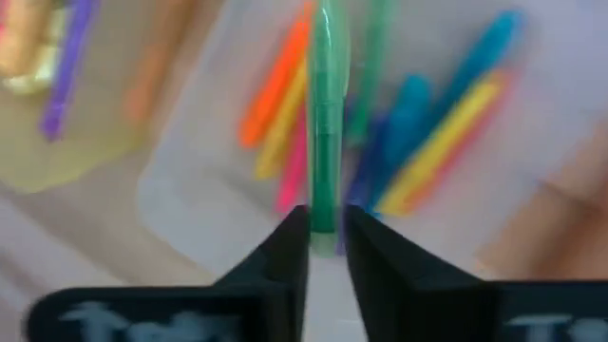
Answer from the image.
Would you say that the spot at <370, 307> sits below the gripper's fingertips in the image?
Yes.

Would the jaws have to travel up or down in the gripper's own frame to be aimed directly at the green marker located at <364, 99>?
Up.

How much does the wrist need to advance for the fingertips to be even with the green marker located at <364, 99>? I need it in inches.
3.1 inches.

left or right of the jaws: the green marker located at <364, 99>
Right.

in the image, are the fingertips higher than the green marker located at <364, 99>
No.

